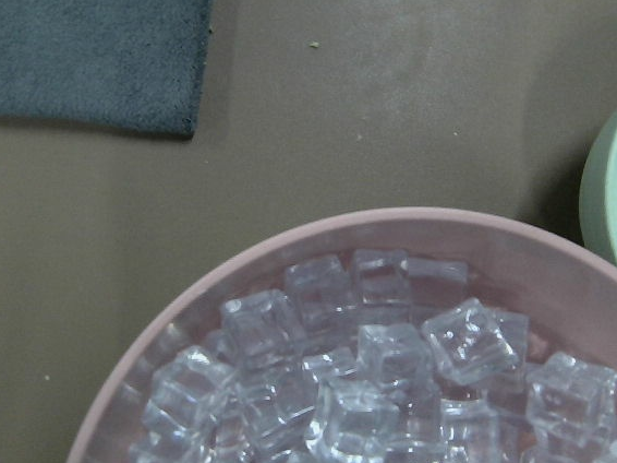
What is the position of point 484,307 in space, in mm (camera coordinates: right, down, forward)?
(63, 27, 180)

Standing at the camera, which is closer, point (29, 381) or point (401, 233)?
point (401, 233)

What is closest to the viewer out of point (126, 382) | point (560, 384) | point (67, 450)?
point (126, 382)

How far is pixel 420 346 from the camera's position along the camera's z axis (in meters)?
0.181

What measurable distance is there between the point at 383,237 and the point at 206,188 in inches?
4.36

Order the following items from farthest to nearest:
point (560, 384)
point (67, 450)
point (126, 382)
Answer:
point (67, 450), point (560, 384), point (126, 382)

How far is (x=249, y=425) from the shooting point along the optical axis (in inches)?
7.15

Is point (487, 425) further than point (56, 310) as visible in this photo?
No

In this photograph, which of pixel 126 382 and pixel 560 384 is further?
pixel 560 384

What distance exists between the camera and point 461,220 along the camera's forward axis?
14.5 centimetres

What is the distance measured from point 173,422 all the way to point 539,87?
0.723ft

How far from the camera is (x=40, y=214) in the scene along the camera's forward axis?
23.7cm

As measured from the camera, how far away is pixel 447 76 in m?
0.245

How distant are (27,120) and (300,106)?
13.1cm

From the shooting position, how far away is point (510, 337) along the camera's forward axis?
180 millimetres

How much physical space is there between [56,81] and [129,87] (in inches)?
1.29

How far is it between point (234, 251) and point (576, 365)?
147 millimetres

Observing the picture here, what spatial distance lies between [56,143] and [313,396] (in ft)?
0.552

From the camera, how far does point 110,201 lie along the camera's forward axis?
0.238 meters

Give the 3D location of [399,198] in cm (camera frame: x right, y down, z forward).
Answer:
(4.4, -1.6, 24.2)

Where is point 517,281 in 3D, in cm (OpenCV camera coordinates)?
(7.0, 1.7, 17.1)

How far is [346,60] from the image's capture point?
0.800 feet

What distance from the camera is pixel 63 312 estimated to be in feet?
0.772
